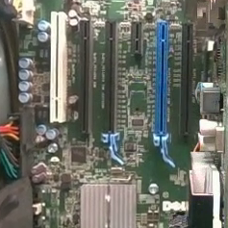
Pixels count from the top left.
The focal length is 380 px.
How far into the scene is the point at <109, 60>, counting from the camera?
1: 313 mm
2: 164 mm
1
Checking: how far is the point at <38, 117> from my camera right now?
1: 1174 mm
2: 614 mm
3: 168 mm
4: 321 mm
4
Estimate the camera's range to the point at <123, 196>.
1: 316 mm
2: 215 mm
1
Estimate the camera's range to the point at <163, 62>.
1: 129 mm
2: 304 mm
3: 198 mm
2
